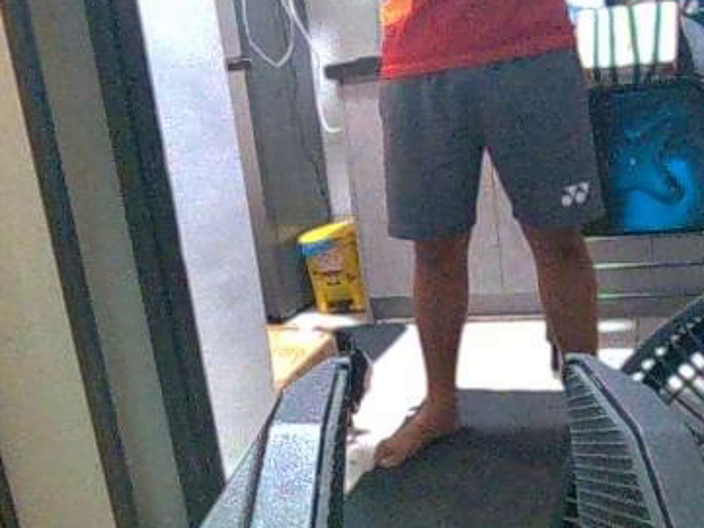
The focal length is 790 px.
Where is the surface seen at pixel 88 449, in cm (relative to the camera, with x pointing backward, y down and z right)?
(-101.2, 23.5, -33.5)

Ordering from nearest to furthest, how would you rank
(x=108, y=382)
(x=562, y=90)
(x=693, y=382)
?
(x=693, y=382) < (x=108, y=382) < (x=562, y=90)

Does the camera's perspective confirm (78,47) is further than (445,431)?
No

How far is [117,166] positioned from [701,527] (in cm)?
103.0

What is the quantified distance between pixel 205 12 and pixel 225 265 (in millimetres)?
370

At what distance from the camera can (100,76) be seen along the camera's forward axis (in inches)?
40.06

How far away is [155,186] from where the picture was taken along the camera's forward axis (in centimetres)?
105.0

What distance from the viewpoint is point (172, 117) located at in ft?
3.549

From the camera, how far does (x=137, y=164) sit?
1.039 meters

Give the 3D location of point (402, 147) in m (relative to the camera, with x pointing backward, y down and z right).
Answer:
(-1.306, -0.196, 0.084)

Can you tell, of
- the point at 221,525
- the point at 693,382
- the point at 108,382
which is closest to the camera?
the point at 221,525

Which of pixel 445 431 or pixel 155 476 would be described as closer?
pixel 155 476

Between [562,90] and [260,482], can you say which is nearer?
[260,482]

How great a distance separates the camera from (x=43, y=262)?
98.8 centimetres

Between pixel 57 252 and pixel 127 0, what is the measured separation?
33.8 cm

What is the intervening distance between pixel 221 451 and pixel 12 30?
0.609m

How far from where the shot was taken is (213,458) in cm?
110.8

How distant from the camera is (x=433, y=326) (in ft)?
4.645

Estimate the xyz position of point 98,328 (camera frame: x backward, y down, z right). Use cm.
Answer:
(-102.5, 8.1, -32.7)

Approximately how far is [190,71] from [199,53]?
4.1cm

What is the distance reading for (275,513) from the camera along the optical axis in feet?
0.241

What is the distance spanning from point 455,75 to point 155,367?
63.6 cm

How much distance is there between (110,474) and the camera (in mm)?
993
